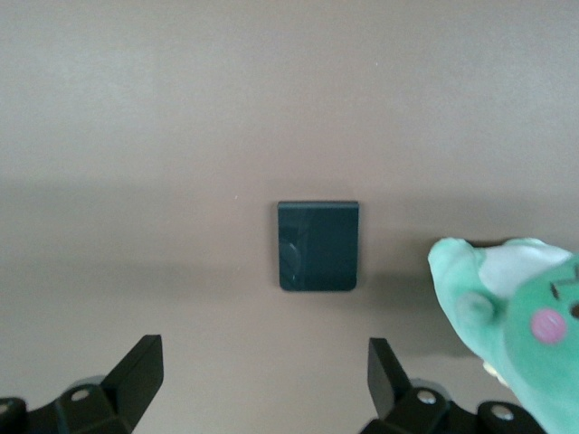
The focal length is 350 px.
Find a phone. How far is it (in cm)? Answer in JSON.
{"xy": [317, 245], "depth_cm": 31.5}
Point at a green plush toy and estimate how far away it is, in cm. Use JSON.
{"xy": [516, 312], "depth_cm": 20.3}
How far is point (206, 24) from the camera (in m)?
0.285
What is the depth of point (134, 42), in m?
0.290
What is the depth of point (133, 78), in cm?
29.6
